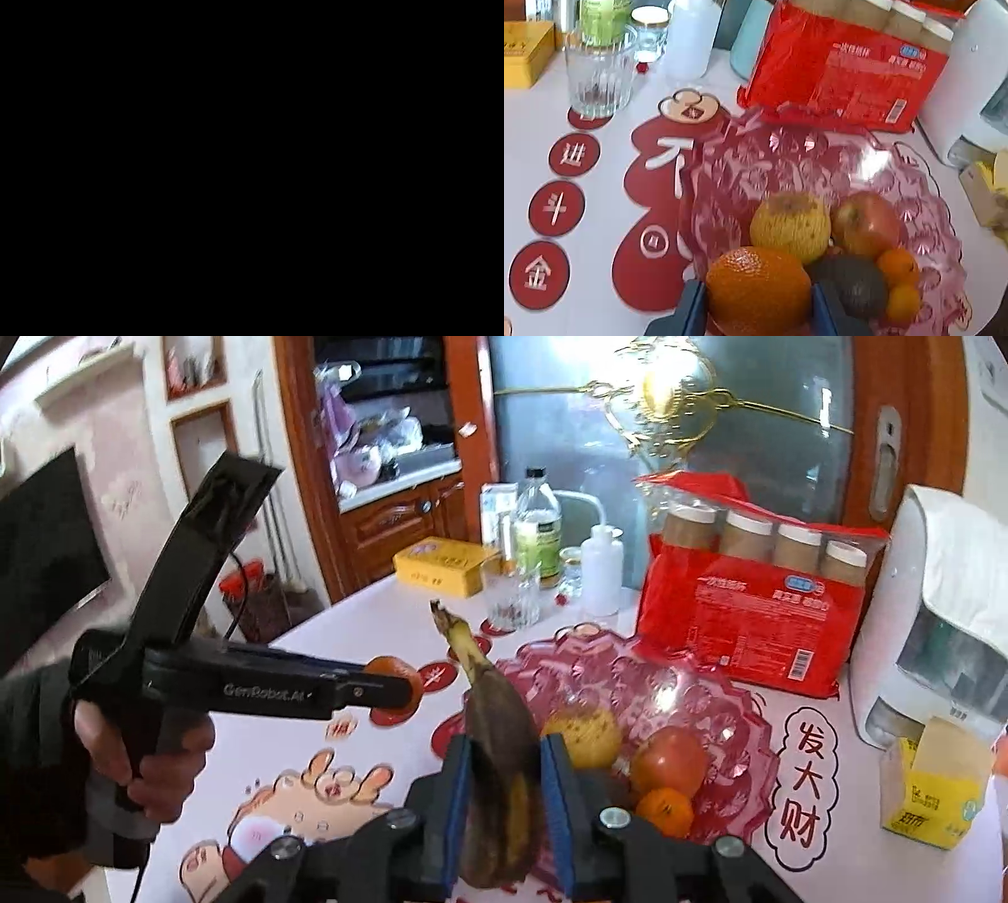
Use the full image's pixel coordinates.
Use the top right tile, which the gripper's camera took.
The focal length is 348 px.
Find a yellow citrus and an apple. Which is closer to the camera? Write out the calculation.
Yellow citrus: pixel (791, 226), depth ≈ 27.0 cm
Apple: pixel (865, 223), depth ≈ 30.4 cm
Depths: 27.0 < 30.4
Closer to the camera: yellow citrus
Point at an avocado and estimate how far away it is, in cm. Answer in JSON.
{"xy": [854, 286], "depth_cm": 25.1}
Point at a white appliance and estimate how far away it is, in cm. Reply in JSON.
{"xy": [1005, 81], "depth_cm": 36.4}
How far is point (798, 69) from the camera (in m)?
0.38
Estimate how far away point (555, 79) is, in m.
0.38
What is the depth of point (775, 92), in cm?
39.9
